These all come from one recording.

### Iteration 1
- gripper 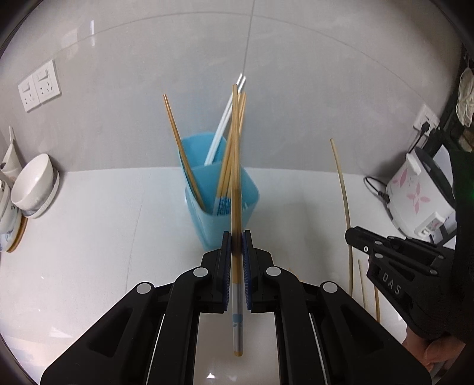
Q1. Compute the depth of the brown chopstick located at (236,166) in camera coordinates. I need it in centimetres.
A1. Somewhere near 13.8 cm.

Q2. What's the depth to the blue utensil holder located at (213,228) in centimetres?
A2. Depth: 23.0 cm.

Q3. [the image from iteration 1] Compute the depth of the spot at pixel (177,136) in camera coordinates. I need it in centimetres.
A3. Roughly 22.8 cm from the viewpoint.


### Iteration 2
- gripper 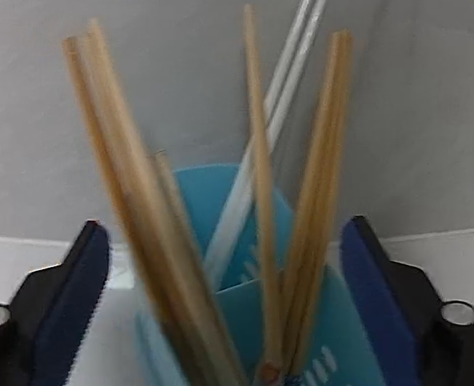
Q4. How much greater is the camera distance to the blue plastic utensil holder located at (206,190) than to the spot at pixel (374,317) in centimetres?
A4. It's 14.0 cm farther away.

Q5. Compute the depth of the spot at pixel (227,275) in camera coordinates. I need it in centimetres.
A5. I'd estimate 24.5 cm.

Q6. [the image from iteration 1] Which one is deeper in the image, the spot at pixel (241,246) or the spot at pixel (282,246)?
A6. The spot at pixel (282,246), by depth.

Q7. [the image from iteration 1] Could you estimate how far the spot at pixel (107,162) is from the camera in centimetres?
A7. Roughly 37.6 cm.

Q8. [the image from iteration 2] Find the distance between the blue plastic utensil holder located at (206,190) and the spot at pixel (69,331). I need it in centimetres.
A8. Best guess: 15.4 cm.

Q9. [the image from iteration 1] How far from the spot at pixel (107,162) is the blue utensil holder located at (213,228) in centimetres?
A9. Around 35.3 cm, point to point.

